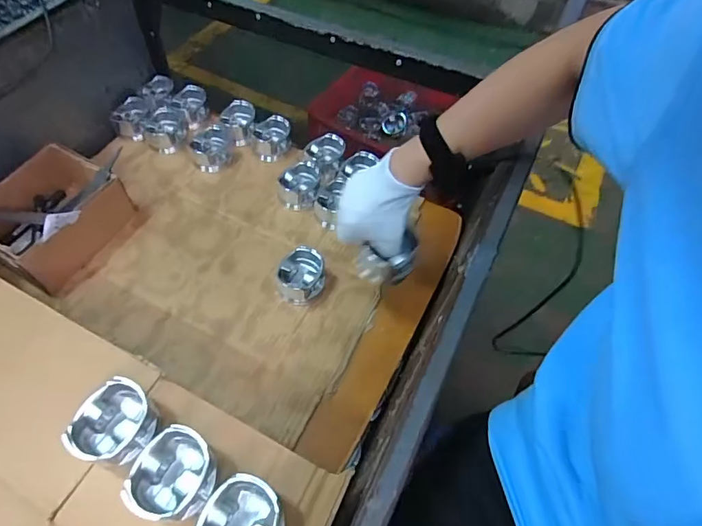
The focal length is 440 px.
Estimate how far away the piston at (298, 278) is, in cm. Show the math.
Edge pixels: (301, 245), (301, 304)
Real size ≈ 8.9 cm
Size in the image = 304 − 245 = 59 px
Depth = focal length × real size ÷ size in the image = 440 × 8.9 ÷ 59 = 66.4 cm
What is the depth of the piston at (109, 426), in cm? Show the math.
Edge pixels: (140, 385), (78, 458)
Real size ≈ 9.3 cm
Size in the image = √((140 − 78)² + (458 − 385)²) = 96 px
Depth = focal length × real size ÷ size in the image = 440 × 9.3 ÷ 96 = 42.6 cm
